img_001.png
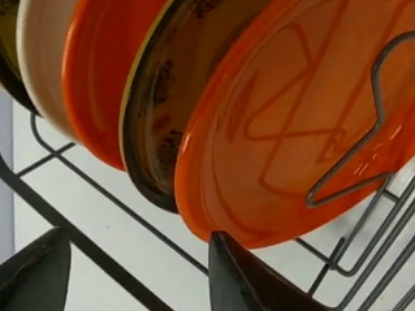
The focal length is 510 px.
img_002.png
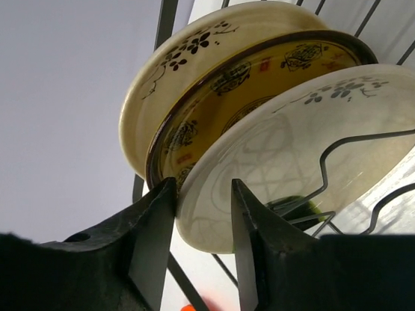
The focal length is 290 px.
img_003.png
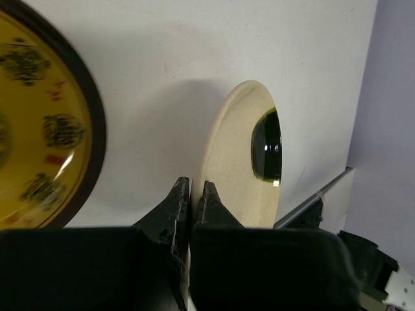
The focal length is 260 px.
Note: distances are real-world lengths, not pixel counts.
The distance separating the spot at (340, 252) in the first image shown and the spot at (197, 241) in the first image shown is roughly 12.5 cm.
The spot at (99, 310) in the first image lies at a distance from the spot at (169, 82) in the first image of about 42.6 cm.
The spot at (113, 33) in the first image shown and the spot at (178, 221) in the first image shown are 24.2 cm apart.
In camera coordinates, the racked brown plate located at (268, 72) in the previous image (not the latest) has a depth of 15.1 cm.
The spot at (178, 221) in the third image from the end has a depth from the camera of 41.5 cm.
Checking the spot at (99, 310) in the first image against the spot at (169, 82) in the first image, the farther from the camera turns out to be the spot at (99, 310) in the first image.
